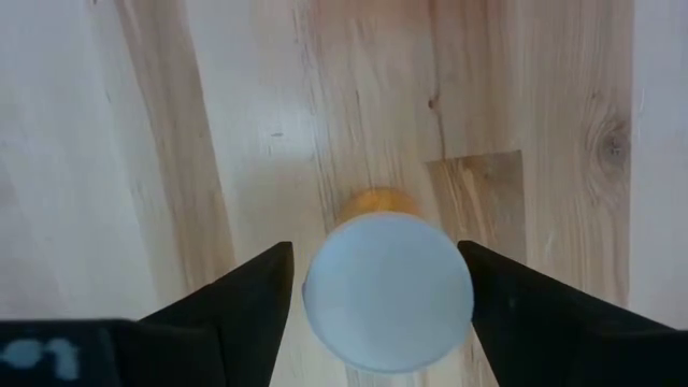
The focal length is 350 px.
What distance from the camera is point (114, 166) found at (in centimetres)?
15.7

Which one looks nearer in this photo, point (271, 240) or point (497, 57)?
point (497, 57)

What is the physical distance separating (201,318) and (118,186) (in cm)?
12.8

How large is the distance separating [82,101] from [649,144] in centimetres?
24.3

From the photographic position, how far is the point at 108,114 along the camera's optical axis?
152mm

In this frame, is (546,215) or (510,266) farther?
(546,215)

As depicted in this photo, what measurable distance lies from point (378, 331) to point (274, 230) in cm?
8.3

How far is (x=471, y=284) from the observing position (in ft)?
0.283

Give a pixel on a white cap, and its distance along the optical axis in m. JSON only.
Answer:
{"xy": [388, 290], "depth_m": 0.087}

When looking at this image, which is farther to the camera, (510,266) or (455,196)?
(455,196)

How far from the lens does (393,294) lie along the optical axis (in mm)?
87

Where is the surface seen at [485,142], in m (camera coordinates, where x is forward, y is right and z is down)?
(0.145, 0.058, -0.023)

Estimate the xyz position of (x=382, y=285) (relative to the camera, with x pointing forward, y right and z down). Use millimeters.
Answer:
(87, 9, 22)

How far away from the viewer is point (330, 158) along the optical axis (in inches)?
5.93

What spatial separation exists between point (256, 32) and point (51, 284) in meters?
0.158

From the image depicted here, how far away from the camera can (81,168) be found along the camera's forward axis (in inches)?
6.22

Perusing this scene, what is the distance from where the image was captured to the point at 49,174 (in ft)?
0.523

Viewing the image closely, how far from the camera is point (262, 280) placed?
0.261 feet
